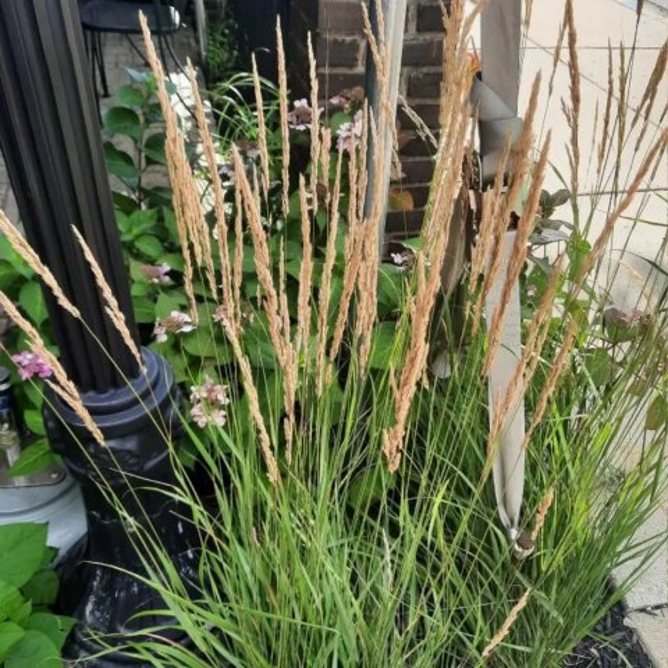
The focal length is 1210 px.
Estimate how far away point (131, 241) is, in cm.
225.6
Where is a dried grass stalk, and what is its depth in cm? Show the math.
Location: (176, 174)
Opposite edges: (142, 13), (195, 322)
Size in pixels = √((195 − 142)² + (322 − 13)²) = 314 px
Real size ≈ 39.5 cm
Depth = focal length × real size ÷ size in pixels = 1210 × 39.5 ÷ 314 = 152.2 cm
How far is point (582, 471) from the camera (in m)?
1.842
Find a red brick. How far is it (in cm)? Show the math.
Location: (338, 80)
Opposite edges: (320, 82), (363, 77)
Size in pixels = √((363 − 320)² + (82 − 77)²) = 43 px
Real size ≈ 9.1 cm
Depth = focal length × real size ÷ size in pixels = 1210 × 9.1 ÷ 43 = 256.1 cm
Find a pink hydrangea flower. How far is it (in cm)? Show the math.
Location: (209, 404)
Opposite edges: (208, 376), (209, 423)
Size in pixels = √((209 − 208)² + (423 − 376)²) = 47 px
Real size ≈ 7.4 cm
Depth = focal length × real size ÷ size in pixels = 1210 × 7.4 ÷ 47 = 190.5 cm
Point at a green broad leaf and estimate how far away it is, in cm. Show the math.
Location: (259, 344)
Opposite edges: (255, 317), (265, 368)
Size in pixels = √((265 − 255)² + (368 − 317)²) = 52 px
Real size ≈ 8.7 cm
Depth = focal length × real size ÷ size in pixels = 1210 × 8.7 ÷ 52 = 202.4 cm
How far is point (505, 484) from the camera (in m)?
1.804
